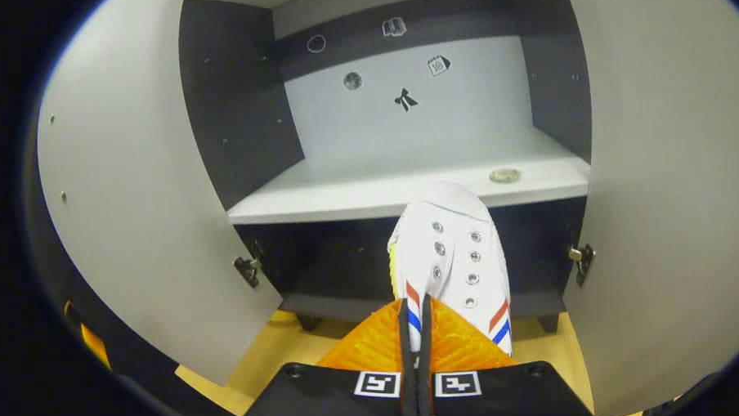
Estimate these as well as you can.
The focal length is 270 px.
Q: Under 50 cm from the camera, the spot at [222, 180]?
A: yes
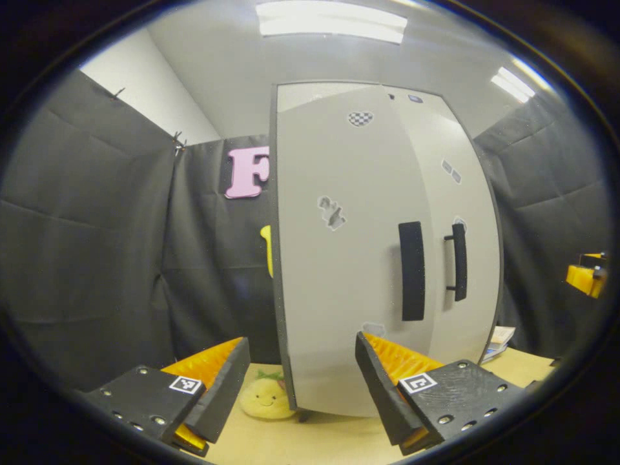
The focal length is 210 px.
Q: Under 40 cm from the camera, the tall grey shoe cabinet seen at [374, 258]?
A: yes
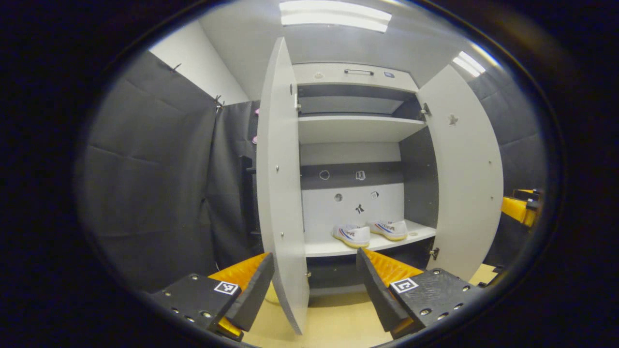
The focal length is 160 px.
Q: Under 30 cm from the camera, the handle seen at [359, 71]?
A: no
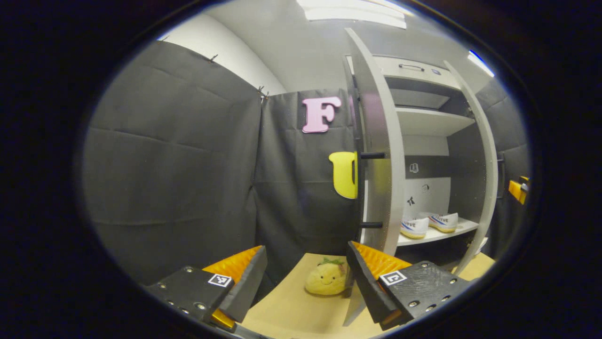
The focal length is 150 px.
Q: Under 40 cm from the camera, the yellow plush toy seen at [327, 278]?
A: no
